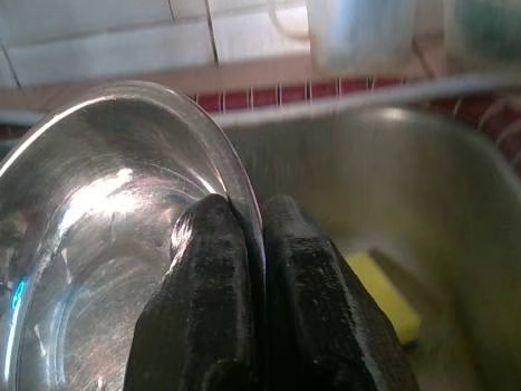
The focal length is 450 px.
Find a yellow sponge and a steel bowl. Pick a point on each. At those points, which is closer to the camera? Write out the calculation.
Yellow sponge: at (392, 303), depth ~ 29.4 cm
Steel bowl: at (60, 255), depth ~ 17.8 cm
Comparison: 17.8 < 29.4
Closer: steel bowl
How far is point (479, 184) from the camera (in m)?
0.224
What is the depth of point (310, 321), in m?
0.060
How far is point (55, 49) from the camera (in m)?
0.387
